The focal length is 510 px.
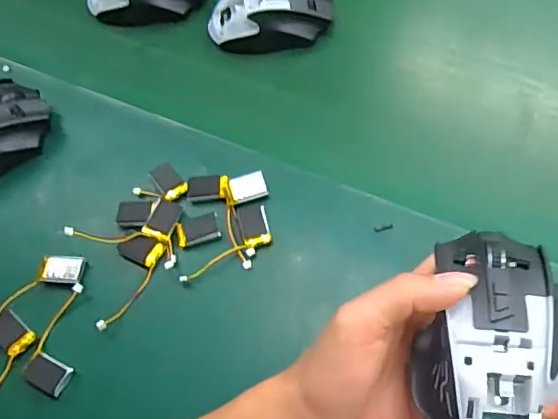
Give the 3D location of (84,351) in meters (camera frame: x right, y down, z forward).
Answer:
(-0.131, 0.100, 0.361)

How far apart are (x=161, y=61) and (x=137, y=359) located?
0.953ft

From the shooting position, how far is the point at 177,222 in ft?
1.31

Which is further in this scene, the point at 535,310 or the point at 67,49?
the point at 67,49

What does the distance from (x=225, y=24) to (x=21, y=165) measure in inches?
8.44

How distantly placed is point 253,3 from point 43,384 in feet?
1.16

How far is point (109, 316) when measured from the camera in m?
0.37

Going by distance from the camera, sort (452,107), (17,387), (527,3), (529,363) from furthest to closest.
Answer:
(527,3) > (452,107) > (17,387) > (529,363)

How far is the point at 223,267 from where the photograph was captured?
38.2 cm

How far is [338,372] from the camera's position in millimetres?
226

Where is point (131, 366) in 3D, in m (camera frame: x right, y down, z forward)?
(-0.102, 0.112, 0.366)

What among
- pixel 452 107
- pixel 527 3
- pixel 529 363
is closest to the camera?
pixel 529 363

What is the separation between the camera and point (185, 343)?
1.216ft

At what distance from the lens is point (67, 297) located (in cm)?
39.4

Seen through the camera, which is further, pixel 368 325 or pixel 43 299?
pixel 43 299

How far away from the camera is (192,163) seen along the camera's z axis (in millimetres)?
424

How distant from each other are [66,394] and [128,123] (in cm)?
22.2

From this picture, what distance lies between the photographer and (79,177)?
447 millimetres

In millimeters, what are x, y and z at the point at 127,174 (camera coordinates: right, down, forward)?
(-119, -26, 430)

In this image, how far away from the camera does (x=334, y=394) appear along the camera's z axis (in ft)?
0.75

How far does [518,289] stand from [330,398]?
0.344 ft

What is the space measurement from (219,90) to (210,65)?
0.128 feet

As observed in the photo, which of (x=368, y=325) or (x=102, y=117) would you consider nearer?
(x=368, y=325)
